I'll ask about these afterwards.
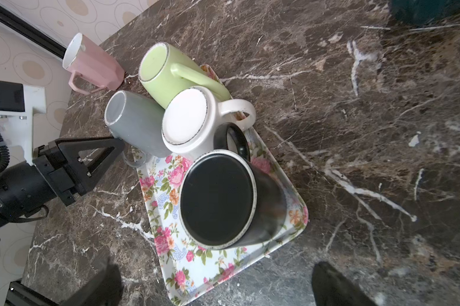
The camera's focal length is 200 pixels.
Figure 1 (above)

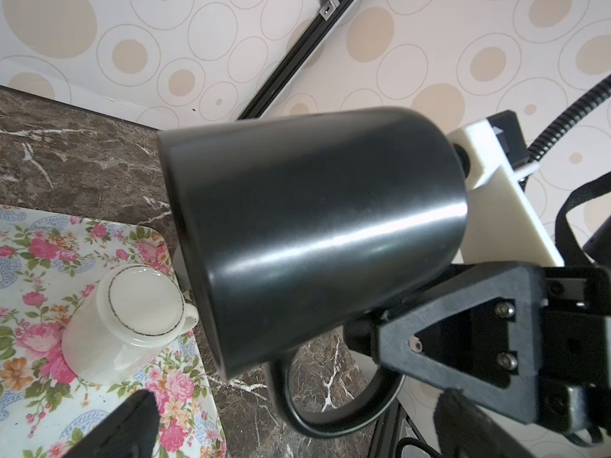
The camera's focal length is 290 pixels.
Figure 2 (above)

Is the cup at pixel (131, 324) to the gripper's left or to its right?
Left
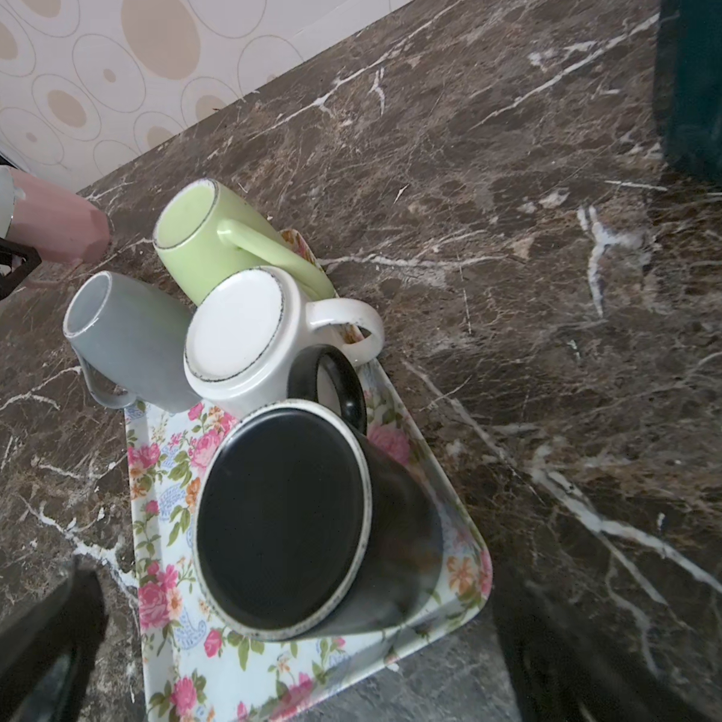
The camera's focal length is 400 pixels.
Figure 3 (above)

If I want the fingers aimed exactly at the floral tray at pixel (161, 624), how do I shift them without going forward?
0.090 meters left, 0.177 meters down
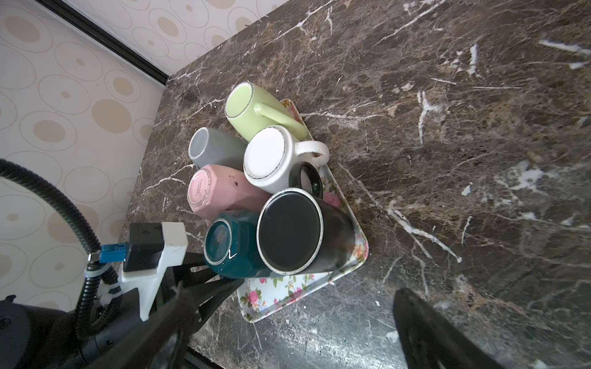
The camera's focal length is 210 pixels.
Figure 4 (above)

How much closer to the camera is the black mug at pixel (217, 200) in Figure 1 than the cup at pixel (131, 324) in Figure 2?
0.077 meters
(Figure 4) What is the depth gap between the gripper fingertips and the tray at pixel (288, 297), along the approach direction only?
0.128 meters
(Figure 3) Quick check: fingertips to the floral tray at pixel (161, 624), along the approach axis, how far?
0.102 meters
